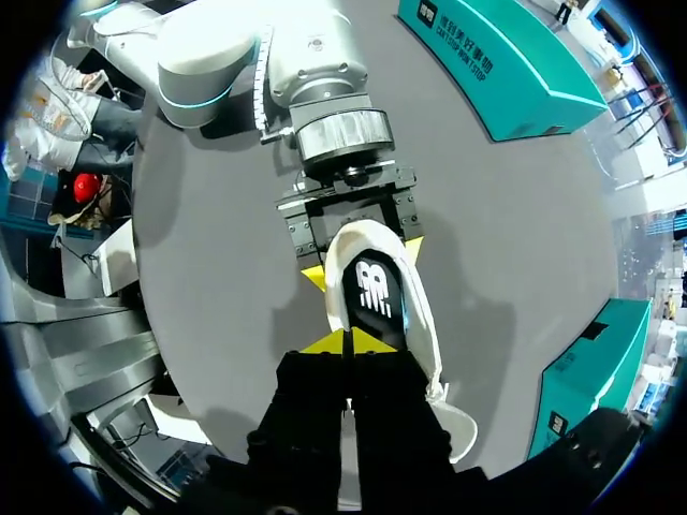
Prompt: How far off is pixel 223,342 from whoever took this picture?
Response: 25.8 centimetres

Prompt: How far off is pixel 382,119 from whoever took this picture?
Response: 12.7 centimetres

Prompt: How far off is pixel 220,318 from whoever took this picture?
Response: 26.1 centimetres

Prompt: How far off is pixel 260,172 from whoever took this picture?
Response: 27.2 centimetres

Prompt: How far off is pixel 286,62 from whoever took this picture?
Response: 14.1 centimetres

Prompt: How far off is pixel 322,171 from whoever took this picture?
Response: 15.5 centimetres

